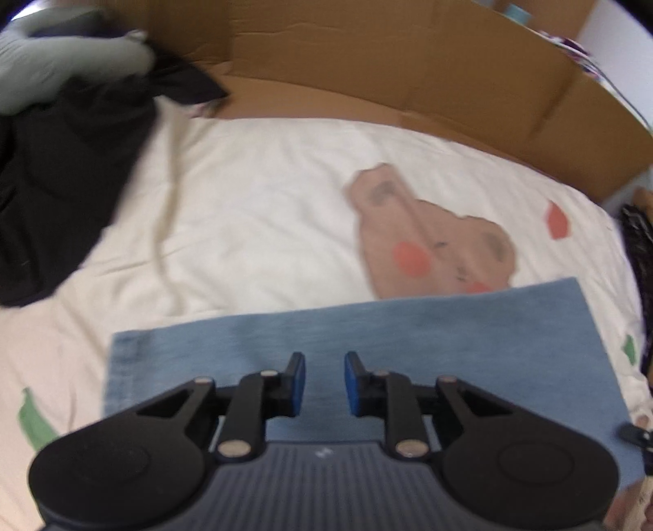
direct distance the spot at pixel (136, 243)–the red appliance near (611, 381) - not in the image
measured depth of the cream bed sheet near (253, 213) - 27 cm
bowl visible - 0
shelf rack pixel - not visible
